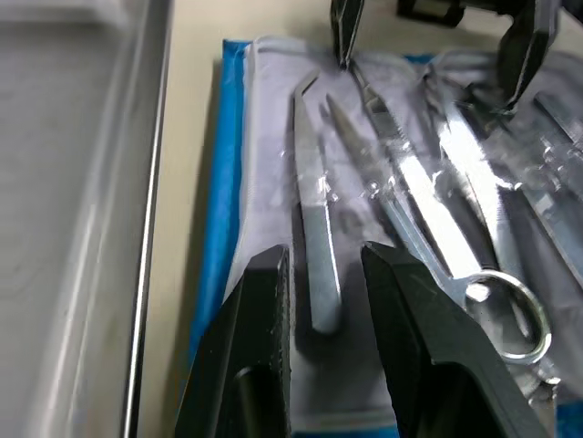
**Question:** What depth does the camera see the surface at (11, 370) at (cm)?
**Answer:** The camera sees the surface at (11, 370) at a depth of 9.5 centimetres.

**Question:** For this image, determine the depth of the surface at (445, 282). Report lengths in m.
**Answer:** From the viewpoint of this photo, the surface at (445, 282) is 0.102 metres away.

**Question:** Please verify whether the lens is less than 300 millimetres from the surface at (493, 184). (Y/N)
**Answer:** Y

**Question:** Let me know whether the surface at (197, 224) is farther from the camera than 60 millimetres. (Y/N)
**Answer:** Y

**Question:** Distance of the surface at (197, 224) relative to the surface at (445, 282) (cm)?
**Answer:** The surface at (197, 224) lies at a distance from the surface at (445, 282) of about 8.0 centimetres.

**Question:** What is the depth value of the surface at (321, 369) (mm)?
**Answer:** The depth of the surface at (321, 369) is 88 millimetres.

